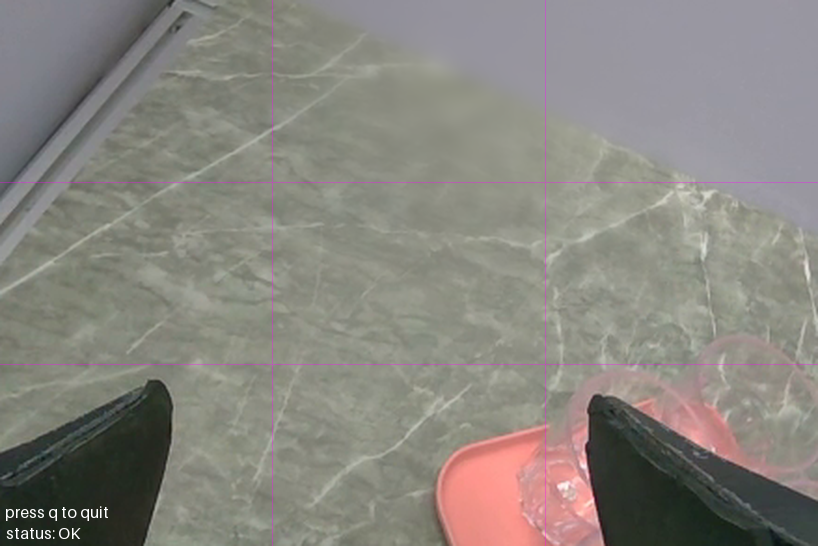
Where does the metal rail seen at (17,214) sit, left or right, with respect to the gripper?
left

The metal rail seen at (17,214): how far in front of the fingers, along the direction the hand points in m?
0.267

